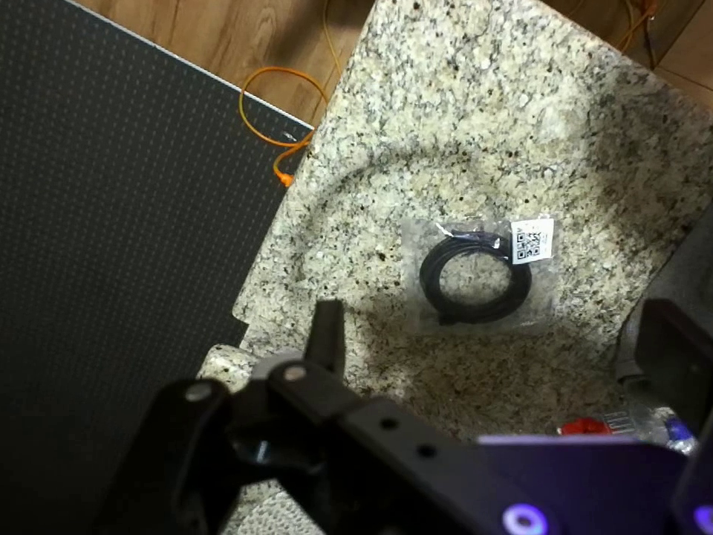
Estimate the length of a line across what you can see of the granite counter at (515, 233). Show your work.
True span ≈ 43.6 cm
Endpoints: (315, 139), (640, 292)
Span in pixels = sqrt((640 - 315)^2 + (292 - 139)^2) = 359 px
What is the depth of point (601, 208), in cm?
62.8
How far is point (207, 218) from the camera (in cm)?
161.1
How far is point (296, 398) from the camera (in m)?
0.107
